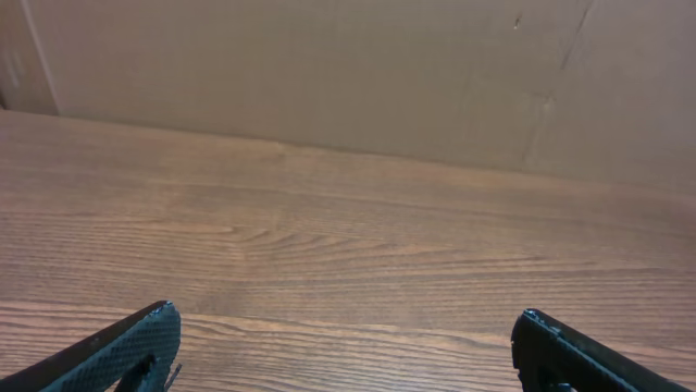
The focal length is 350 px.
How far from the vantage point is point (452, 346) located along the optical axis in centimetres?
29.9

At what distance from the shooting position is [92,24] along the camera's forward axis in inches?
20.21

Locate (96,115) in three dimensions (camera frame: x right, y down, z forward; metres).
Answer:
(-0.428, -0.137, 0.588)

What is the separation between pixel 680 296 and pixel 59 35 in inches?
35.28

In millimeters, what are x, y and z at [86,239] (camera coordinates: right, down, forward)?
(-261, 41, 345)

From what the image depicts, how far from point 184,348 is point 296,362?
0.084m

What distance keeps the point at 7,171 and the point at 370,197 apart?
1.480ft

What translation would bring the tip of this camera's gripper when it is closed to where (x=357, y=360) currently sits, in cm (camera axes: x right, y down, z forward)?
(0.6, 9.4, 17.9)

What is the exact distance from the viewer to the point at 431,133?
2.017 feet

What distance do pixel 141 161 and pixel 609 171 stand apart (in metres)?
0.803

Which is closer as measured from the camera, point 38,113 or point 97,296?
point 97,296

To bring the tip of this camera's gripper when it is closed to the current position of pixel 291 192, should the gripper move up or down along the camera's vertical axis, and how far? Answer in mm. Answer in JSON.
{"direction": "up", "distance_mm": 41}

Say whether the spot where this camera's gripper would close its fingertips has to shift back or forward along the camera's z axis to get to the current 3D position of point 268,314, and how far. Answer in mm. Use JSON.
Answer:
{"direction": "forward", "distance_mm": 206}

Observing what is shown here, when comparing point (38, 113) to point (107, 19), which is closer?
point (107, 19)

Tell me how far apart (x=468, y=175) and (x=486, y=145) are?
71 millimetres

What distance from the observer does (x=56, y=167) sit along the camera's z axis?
0.449 m

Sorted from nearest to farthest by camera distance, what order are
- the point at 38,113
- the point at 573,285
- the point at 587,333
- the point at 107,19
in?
1. the point at 587,333
2. the point at 573,285
3. the point at 107,19
4. the point at 38,113

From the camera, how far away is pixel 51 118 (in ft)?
1.870

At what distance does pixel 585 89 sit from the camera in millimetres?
579

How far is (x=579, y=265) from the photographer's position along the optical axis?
0.427 meters

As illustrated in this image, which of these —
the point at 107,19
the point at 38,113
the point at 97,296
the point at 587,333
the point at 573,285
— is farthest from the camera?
the point at 38,113

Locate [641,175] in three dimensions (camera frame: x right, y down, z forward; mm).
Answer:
(558, -41, 671)

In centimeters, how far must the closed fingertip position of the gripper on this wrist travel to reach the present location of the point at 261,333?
21.5

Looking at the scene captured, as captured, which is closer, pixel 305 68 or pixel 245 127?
pixel 305 68

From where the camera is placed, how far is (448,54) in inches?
21.44

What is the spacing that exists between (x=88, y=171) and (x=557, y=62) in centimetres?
69.7

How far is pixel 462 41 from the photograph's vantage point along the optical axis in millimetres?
535
